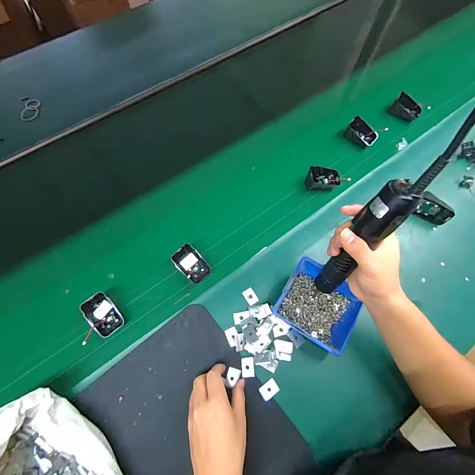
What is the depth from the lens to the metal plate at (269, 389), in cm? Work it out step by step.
Edge pixels: (261, 396), (276, 384)
Actual span across the line of sight ~ 3.1 cm
Span in the image = sqrt((276 - 261)**2 + (396 - 384)**2) = 19 px
Focal length ~ 250 px
Distance = focal length * actual span / span in the image = 250 * 3.1 / 19 = 40.8 cm
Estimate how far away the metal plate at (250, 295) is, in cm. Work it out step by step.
Edge pixels: (245, 289), (255, 304)
Actual span across the line of sight ~ 3.1 cm
Span in the image = sqrt((255 - 245)**2 + (304 - 289)**2) = 18 px
Distance = focal length * actual span / span in the image = 250 * 3.1 / 18 = 43.1 cm
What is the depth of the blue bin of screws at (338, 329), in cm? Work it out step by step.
Edge pixels: (285, 283), (354, 325)
Actual span across the line of sight ~ 13.4 cm
Span in the image = sqrt((354 - 285)**2 + (325 - 283)**2) = 81 px
Distance = focal length * actual span / span in the image = 250 * 13.4 / 81 = 41.4 cm
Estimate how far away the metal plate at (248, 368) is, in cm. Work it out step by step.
Edge pixels: (247, 357), (248, 378)
Actual span across the line of sight ~ 3.4 cm
Span in the image = sqrt((248 - 247)**2 + (378 - 357)**2) = 21 px
Distance = focal length * actual span / span in the image = 250 * 3.4 / 21 = 40.5 cm
